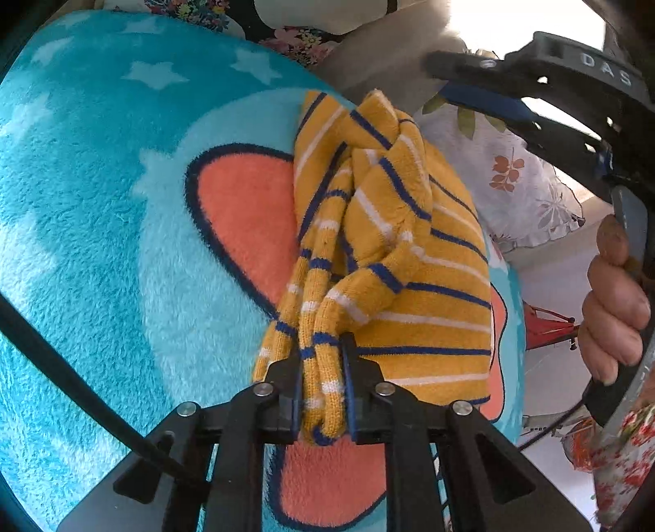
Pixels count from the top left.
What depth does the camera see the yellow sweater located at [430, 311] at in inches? 5.5
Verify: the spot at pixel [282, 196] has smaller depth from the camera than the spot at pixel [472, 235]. Yes.
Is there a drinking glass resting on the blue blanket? No, there is not.
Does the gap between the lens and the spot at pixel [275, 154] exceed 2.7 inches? Yes.
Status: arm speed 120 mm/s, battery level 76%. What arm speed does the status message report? 120 mm/s.
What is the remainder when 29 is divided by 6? The remainder is 5.
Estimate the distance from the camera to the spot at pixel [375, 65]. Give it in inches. 9.5
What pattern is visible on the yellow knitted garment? Dark blue and white stripes.
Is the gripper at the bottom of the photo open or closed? Partly open, with fabric between its jaws.
